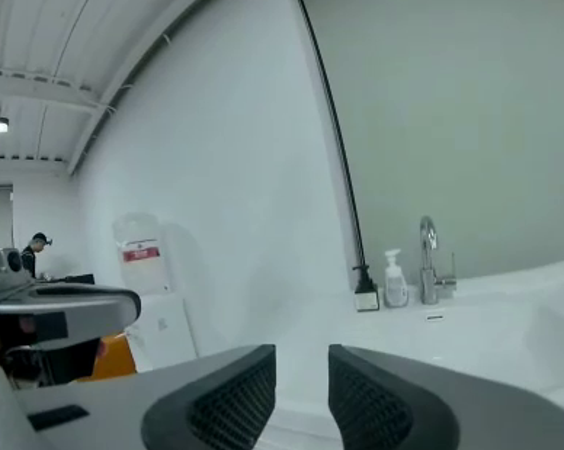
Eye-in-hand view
How far is point <361, 116> from where the picture was taken?
33.1 inches

How far off is point <278, 55> from whoever took this picture?
34.1 inches

What's the range from the camera to point <148, 247>?
44.2 inches

how much further back is point <131, 166> compared to point <256, 228>
26.3 inches

distance camera point <244, 269>
38.5 inches

